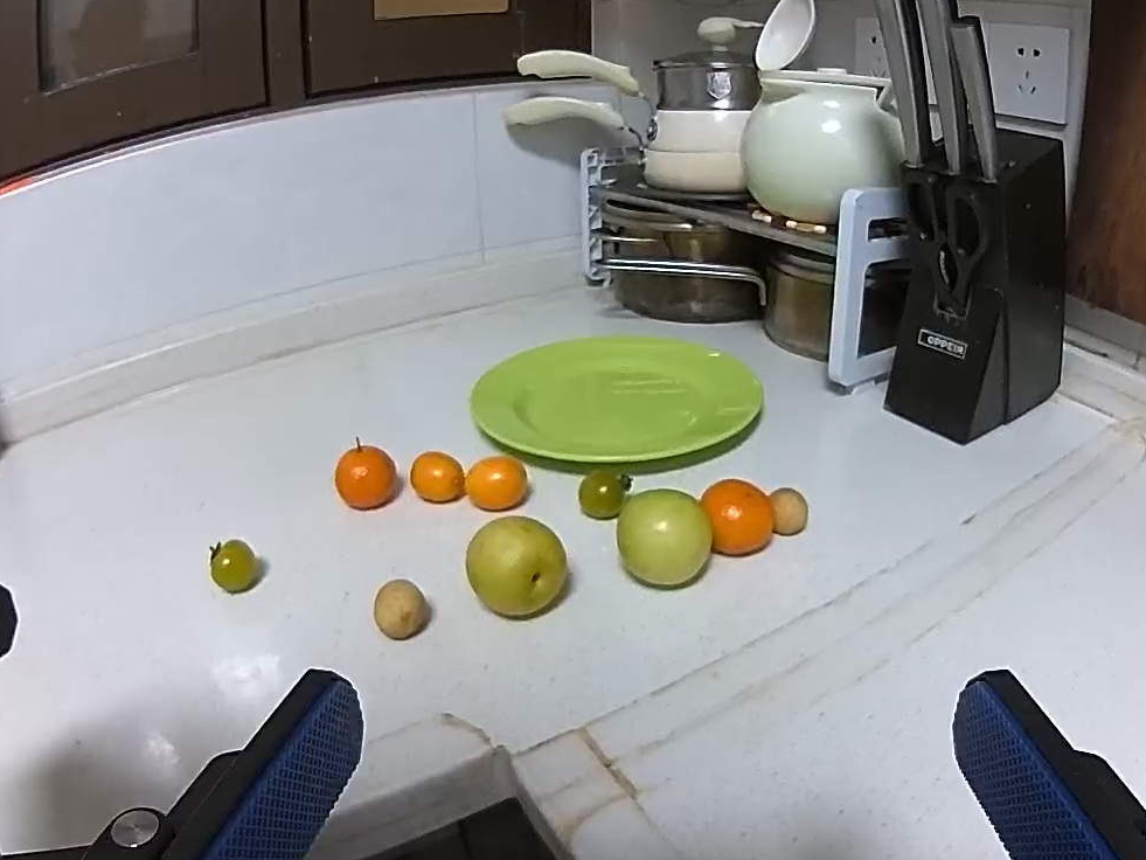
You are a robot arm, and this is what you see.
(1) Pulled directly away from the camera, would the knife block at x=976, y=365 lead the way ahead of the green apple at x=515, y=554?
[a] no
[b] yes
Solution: [b] yes
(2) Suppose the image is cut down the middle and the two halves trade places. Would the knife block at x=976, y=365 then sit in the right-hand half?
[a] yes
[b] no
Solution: [b] no
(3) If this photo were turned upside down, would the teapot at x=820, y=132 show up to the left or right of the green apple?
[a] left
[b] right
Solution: [a] left
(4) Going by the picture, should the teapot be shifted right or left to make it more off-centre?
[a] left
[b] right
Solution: [b] right
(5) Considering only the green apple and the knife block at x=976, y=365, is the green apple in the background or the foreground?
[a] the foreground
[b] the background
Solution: [a] the foreground
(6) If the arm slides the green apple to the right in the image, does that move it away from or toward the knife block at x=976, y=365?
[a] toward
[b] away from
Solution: [a] toward
